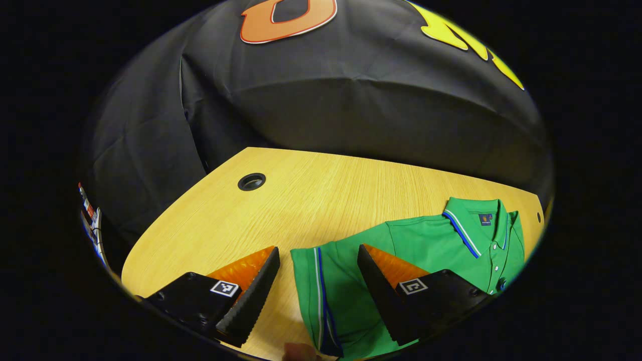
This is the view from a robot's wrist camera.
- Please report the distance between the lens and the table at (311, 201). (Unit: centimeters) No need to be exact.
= 21
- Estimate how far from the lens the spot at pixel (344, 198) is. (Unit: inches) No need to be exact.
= 8
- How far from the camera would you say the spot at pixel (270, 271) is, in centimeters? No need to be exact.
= 11
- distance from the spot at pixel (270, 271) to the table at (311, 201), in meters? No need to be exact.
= 0.12
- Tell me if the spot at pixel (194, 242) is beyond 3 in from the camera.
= Yes.
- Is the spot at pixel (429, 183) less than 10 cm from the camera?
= No.
